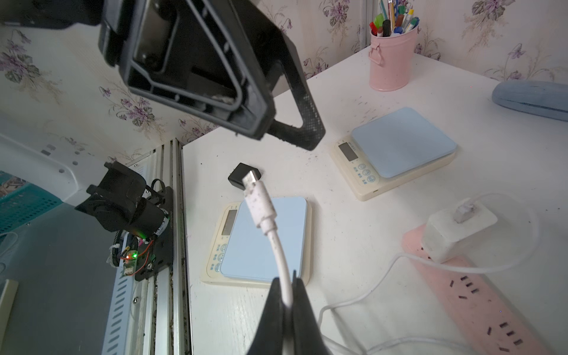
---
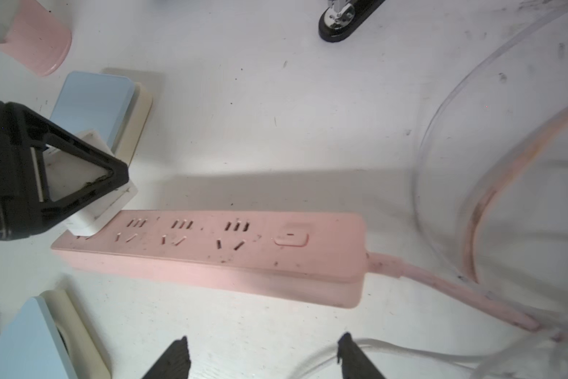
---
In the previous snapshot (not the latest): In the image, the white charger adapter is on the right.
